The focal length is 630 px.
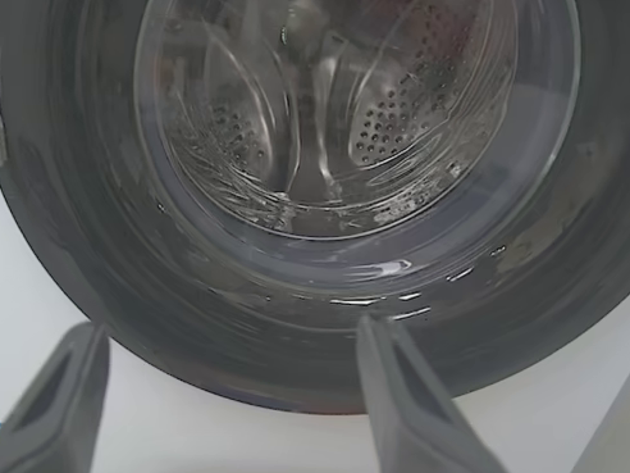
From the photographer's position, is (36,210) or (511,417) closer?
(36,210)

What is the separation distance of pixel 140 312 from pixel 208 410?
0.471 ft

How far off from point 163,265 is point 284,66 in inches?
6.96

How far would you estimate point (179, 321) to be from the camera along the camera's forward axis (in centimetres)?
48.4

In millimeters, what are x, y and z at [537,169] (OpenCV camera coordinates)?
(166, -49, 495)

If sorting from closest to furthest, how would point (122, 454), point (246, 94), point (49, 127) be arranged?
1. point (49, 127)
2. point (246, 94)
3. point (122, 454)

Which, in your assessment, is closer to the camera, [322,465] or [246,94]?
[246,94]

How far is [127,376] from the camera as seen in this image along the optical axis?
1.775 feet

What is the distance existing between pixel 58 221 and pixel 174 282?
3.81 inches

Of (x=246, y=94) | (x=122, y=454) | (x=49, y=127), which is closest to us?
(x=49, y=127)

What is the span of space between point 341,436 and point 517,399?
169mm

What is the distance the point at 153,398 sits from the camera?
1.828 ft

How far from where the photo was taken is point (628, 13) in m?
0.415

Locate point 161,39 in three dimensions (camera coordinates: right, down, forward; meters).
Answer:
(-0.109, -0.138, 0.445)

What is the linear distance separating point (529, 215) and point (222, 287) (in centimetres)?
24.0

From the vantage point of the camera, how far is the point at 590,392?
594 millimetres

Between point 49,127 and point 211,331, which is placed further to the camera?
point 211,331

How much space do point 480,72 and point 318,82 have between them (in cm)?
12.0

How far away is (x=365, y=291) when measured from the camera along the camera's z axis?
0.516m

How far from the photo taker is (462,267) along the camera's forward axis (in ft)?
1.671

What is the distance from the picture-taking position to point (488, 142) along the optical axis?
1.693ft

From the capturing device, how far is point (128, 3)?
41.3 centimetres

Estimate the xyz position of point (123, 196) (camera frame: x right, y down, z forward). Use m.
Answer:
(-0.142, -0.029, 0.455)
